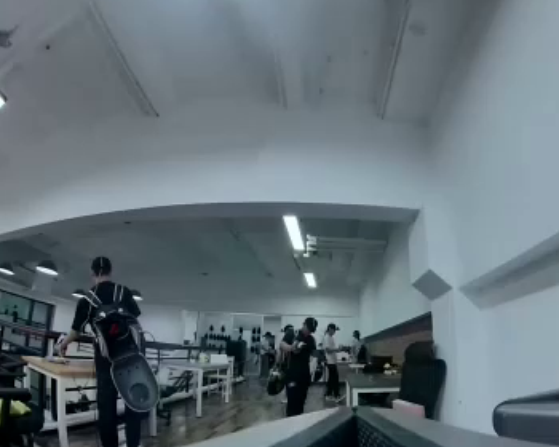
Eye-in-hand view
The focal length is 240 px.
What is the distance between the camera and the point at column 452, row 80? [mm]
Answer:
1532 mm, roughly.
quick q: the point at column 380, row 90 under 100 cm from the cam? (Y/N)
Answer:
N
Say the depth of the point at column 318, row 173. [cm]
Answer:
Close to 197.6 cm.
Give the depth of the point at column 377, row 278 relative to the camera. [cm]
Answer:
Depth: 409.5 cm.
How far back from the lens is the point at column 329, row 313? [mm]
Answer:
The point at column 329, row 313 sits about 5112 mm away.
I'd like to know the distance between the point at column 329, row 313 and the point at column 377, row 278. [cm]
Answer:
That's roughly 162.3 cm.
